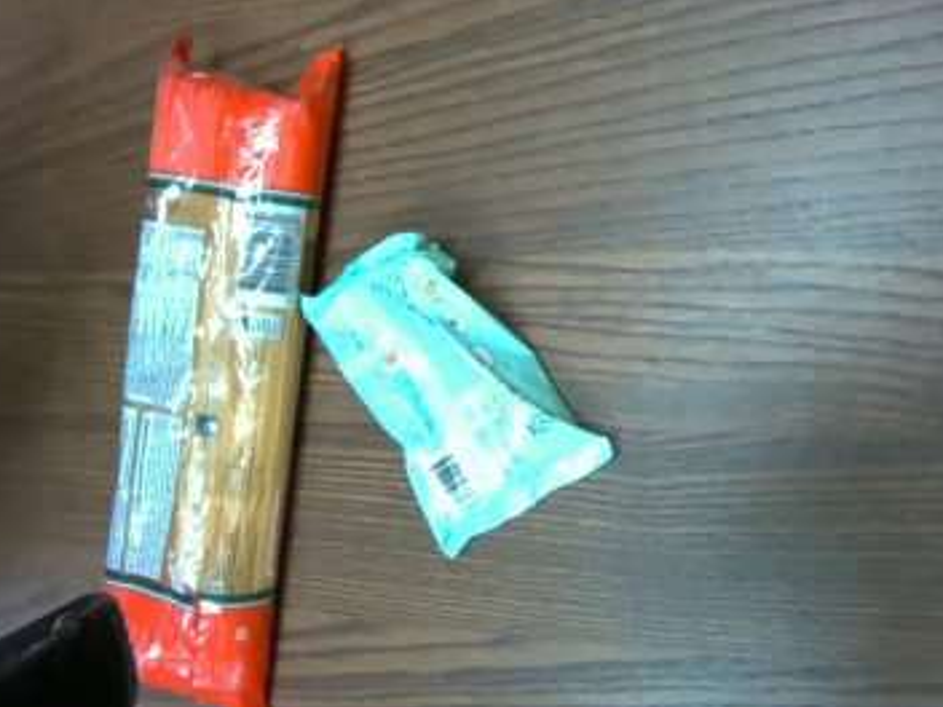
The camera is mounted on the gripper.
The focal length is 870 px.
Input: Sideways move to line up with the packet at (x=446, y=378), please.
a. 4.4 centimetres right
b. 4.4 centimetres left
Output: b
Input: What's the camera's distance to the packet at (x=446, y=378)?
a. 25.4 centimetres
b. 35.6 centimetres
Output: b
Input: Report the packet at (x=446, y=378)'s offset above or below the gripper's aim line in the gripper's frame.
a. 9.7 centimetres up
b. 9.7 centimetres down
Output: b
